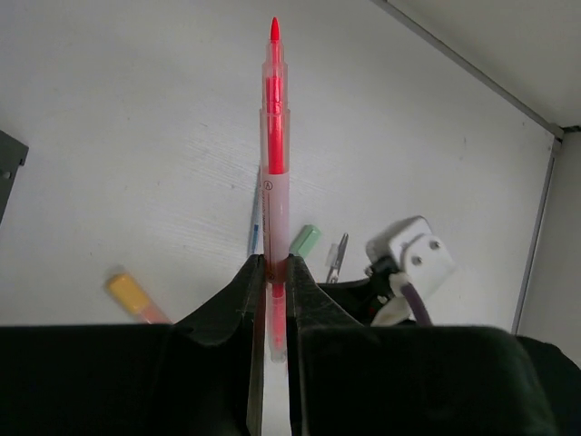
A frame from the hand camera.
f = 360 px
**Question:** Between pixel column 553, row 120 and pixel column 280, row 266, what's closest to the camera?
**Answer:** pixel column 280, row 266

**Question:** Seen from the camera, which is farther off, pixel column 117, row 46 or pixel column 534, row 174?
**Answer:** pixel column 534, row 174

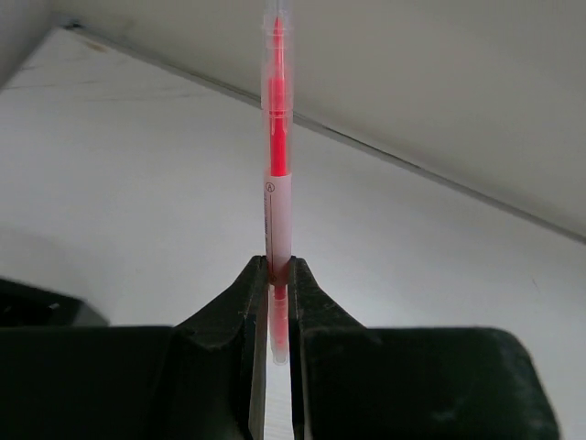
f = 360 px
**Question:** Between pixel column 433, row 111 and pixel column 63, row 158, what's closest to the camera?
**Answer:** pixel column 63, row 158

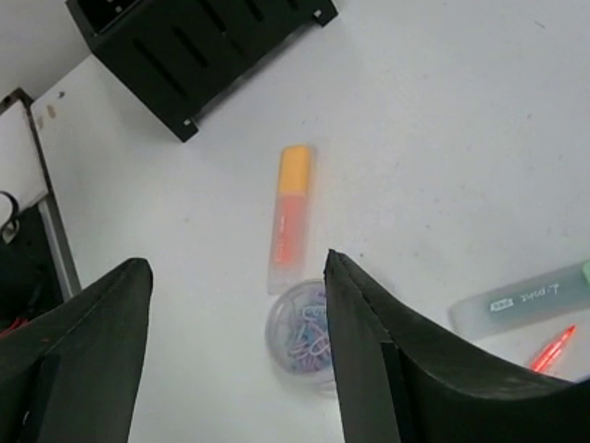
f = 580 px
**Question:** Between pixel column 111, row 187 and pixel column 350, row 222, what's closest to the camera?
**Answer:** pixel column 350, row 222

